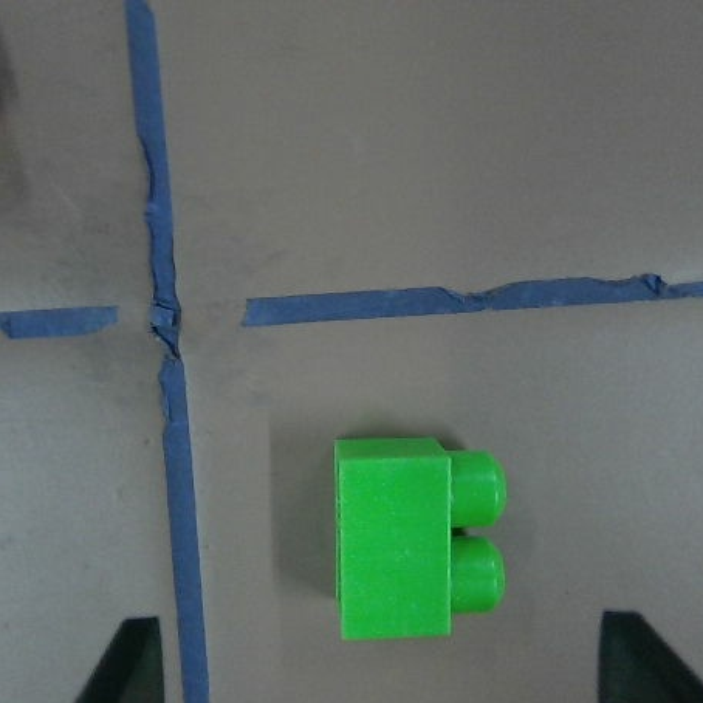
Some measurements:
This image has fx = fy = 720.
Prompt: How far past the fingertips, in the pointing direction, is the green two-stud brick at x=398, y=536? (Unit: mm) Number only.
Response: 80

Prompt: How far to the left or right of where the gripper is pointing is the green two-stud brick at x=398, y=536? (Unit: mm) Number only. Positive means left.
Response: -13

